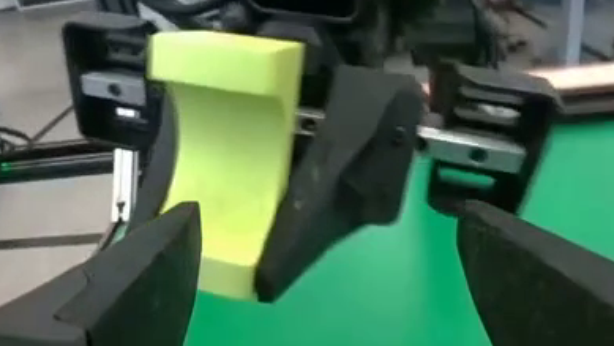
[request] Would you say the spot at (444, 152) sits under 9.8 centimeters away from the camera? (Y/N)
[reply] N
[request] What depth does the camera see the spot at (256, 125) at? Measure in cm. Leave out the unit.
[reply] 12.0
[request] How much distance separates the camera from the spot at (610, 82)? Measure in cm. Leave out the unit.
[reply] 61.1
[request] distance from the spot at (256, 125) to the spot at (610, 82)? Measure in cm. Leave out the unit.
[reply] 62.2
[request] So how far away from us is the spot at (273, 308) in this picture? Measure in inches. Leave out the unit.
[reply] 14.9
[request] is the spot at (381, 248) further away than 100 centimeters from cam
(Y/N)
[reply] N
